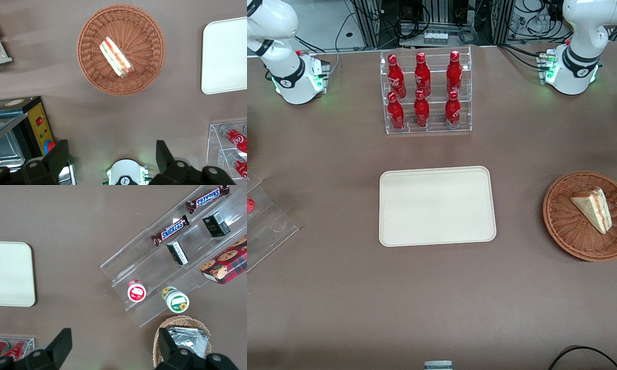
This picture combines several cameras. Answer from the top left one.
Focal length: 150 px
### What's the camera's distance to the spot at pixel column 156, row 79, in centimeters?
58.2 cm

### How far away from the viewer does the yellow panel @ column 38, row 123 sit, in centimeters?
56.4 cm

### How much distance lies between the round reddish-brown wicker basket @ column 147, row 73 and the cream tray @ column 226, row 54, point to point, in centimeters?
30.3 cm

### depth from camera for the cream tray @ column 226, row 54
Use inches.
21.6 in

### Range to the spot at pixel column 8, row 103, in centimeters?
55.0 cm

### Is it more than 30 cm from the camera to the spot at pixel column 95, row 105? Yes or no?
Yes

